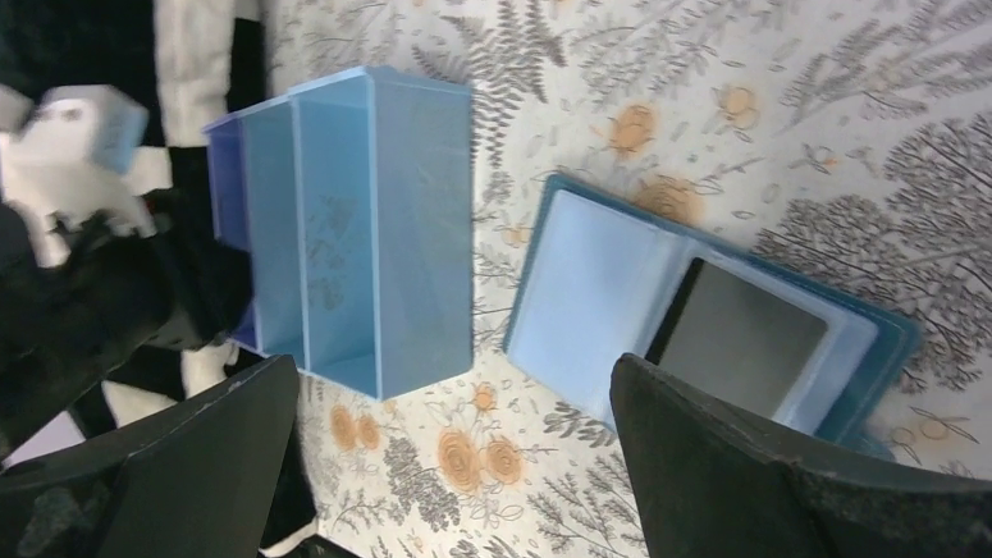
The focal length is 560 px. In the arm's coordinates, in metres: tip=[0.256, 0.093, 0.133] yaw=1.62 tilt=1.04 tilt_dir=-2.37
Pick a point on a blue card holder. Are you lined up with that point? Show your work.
Blue card holder: at (613, 255)
Where the gripper would land if lowered straight down: (671, 306)
Gap right in the image ~ -0.029 m
Gap up in the image ~ 0.019 m
Image right, in the arm's axes = (cos(yaw), sin(yaw)) = (cos(1.62), sin(1.62)) = (-0.049, 0.999)
Image up, in the arm's axes = (-sin(yaw), cos(yaw)) = (-0.999, -0.049)
Move = gap right * image right + gap up * image up = -0.029 * (-0.049, 0.999) + 0.019 * (-0.999, -0.049) = (-0.018, -0.030) m
New position = tip + move = (0.256, 0.093) + (-0.018, -0.030) = (0.238, 0.063) m
Length of the move = sqrt((-0.018)**2 + (-0.030)**2) = 0.035 m
Lined up (within 0.02 m)? 0.035 >= 0.02, so no
